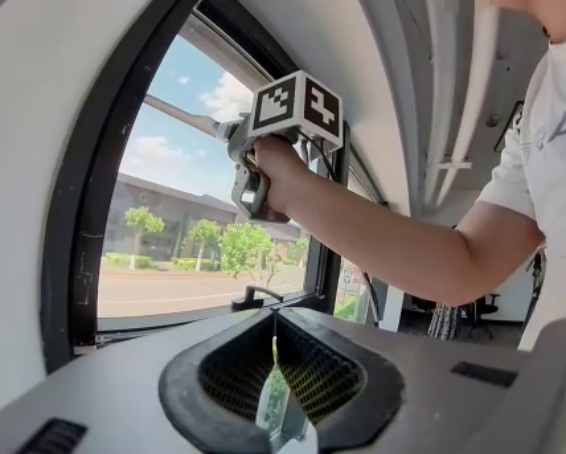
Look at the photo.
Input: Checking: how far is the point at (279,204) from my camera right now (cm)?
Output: That's 23.6 centimetres.
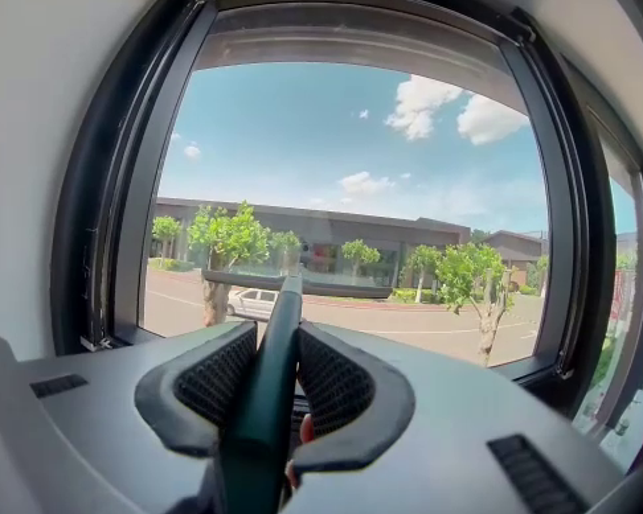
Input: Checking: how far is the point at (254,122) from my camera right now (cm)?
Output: That's 28.0 centimetres.
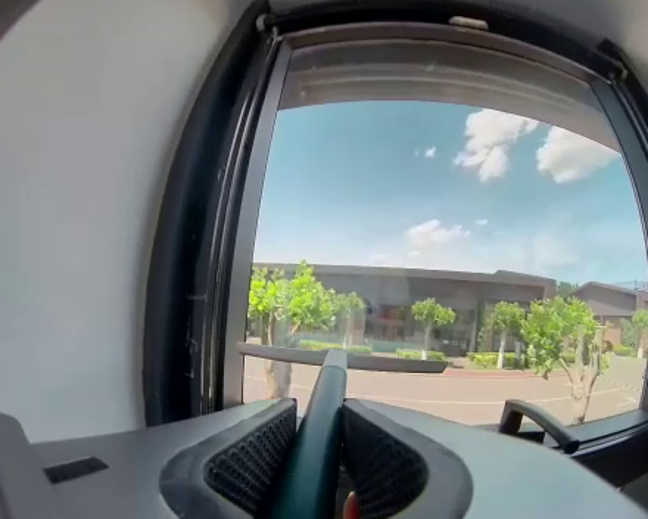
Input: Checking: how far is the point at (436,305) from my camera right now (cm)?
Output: That's 30.1 centimetres.
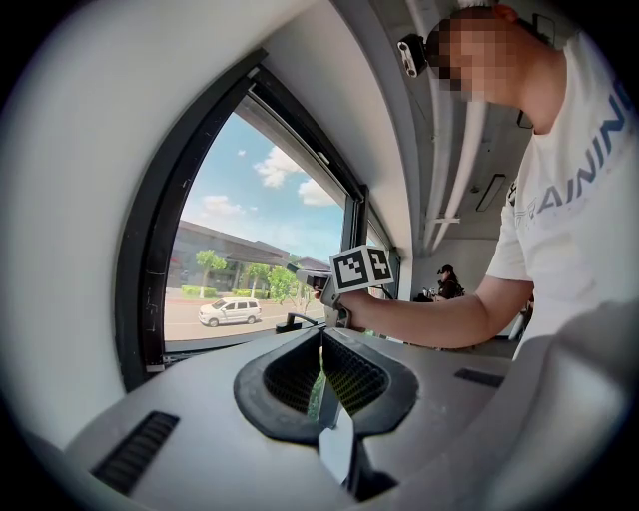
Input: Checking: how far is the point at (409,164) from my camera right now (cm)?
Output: That's 94.4 centimetres.
